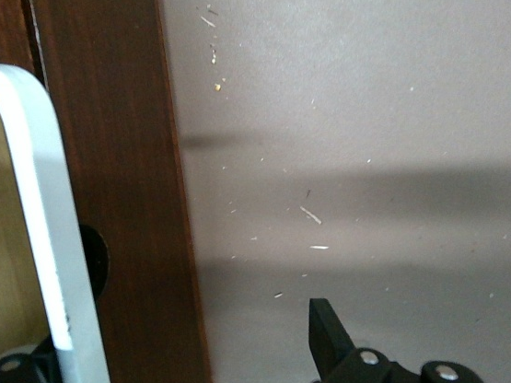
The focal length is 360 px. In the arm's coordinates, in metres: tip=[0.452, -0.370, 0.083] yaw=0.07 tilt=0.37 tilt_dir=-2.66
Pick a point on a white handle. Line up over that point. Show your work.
White handle: at (23, 101)
Going straight down, the gripper lands at: (258, 235)
Error right in the image ≈ -0.026 m
Error up in the image ≈ 0.097 m
Image right, in the arm's axes = (cos(yaw), sin(yaw)) = (cos(0.07), sin(0.07)) = (0.998, 0.070)
Image up, in the arm's axes = (-sin(yaw), cos(yaw)) = (-0.070, 0.998)
Move = error right × image right + error up × image up = -0.026 × (0.998, 0.070) + 0.097 × (-0.070, 0.998) = (-0.033, 0.095) m
New position = tip + move = (0.452, -0.370) + (-0.033, 0.095) = (0.419, -0.275) m
Distance to move = √((-0.033)² + 0.095²) = 0.101 m
Lined up before the move (within 0.02 m)? 0.101 ≥ 0.02, so no
